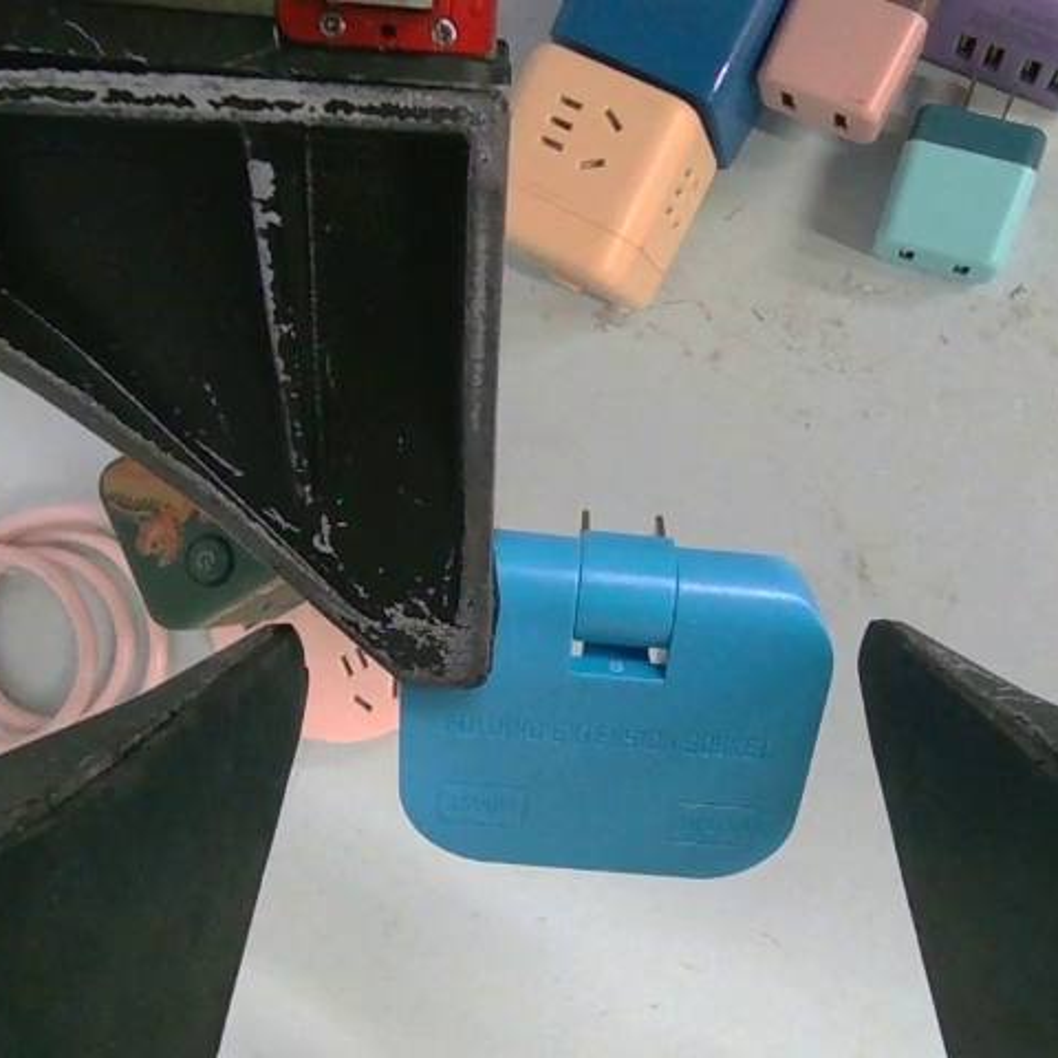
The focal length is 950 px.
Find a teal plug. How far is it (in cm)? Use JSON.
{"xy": [970, 153], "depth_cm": 29.1}
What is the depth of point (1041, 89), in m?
0.302
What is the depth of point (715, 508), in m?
0.334
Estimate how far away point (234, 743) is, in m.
0.113
